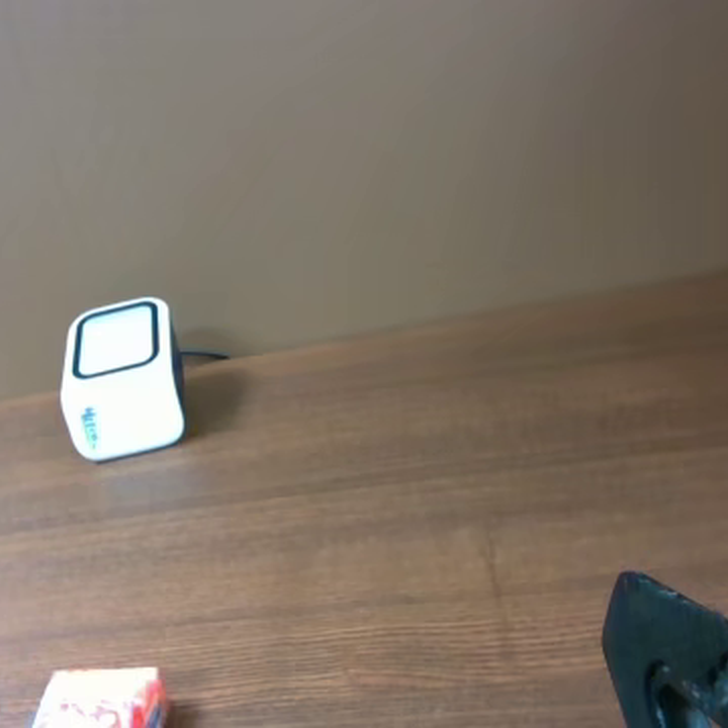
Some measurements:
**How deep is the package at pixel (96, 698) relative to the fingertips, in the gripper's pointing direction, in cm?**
11.1

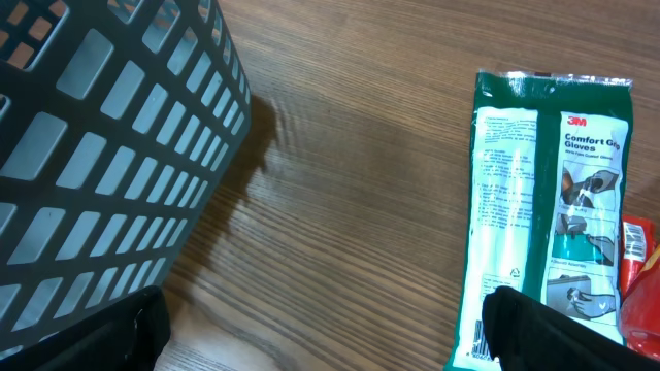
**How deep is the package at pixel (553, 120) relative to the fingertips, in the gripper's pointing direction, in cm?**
23.0

